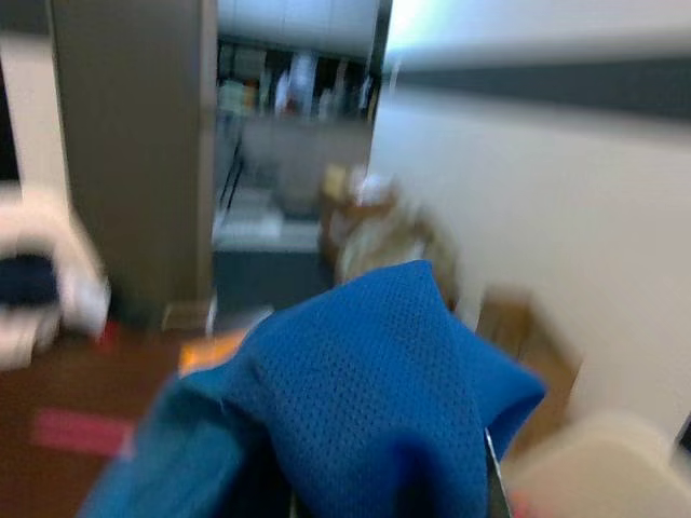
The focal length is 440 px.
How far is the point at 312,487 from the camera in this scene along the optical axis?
6.0 centimetres

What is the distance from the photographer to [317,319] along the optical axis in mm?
75

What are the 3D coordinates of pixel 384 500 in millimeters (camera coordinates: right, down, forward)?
(6, 34, 61)

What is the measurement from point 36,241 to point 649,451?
3.652ft

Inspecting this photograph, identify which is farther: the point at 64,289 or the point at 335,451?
the point at 64,289

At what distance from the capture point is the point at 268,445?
67 mm

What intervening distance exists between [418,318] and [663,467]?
0.523 meters

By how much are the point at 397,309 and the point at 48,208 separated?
1.110 metres

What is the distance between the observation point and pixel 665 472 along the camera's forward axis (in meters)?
0.438

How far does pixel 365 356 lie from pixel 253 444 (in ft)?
0.072

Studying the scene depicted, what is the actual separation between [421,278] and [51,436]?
1.691 ft

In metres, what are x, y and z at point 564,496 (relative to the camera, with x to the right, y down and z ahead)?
(0.268, 0.293, 0.527)

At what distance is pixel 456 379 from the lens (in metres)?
0.067

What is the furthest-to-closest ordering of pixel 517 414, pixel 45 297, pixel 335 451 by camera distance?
pixel 45 297, pixel 517 414, pixel 335 451

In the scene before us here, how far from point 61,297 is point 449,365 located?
3.086ft

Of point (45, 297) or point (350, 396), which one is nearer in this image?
point (350, 396)

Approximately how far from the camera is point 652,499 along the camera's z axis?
1.440 ft

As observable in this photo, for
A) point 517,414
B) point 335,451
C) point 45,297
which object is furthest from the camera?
point 45,297

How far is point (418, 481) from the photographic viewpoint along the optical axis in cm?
6.2

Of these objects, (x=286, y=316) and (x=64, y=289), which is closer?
(x=286, y=316)

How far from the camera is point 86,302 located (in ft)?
2.786

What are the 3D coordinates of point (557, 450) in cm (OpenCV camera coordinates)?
(27.2, 24.7, 55.2)

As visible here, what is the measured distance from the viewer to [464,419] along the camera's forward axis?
0.209 feet
